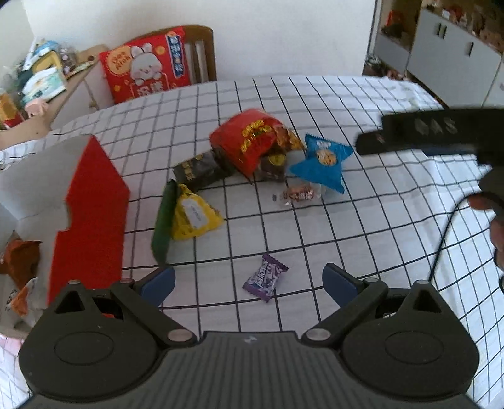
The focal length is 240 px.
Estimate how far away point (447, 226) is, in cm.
23.8
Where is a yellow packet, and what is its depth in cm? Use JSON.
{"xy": [194, 215], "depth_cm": 23.4}
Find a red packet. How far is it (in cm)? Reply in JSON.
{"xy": [249, 138], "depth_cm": 25.6}
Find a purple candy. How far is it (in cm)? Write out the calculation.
Pixel: (265, 277)
Opposite edges: (254, 295), (278, 260)
Size in the image = √((278 - 254)² + (295 - 260)²) = 42 px
Real size ≈ 4.1 cm
Distance from the camera = focal length · real size / size in the image = 240 · 4.1 / 42 = 23.4 cm
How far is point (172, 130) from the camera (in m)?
0.357
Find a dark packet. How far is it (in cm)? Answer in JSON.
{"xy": [197, 170], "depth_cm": 27.0}
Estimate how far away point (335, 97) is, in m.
0.395
